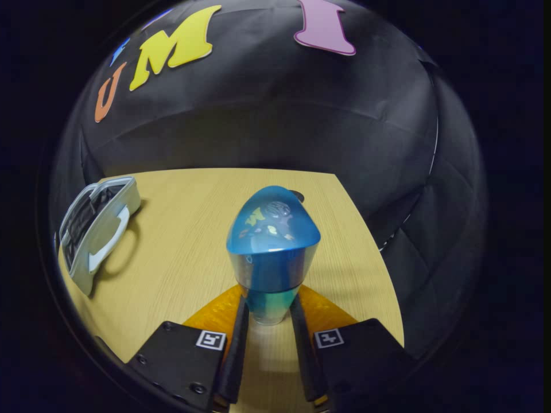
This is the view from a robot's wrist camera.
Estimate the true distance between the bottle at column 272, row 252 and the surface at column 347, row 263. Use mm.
193 millimetres
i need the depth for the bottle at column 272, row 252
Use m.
0.064 metres
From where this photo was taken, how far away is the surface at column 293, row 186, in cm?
37.3 centimetres
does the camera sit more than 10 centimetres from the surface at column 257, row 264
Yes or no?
no
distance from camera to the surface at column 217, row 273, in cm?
20.0 centimetres
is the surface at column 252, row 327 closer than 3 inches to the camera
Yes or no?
no
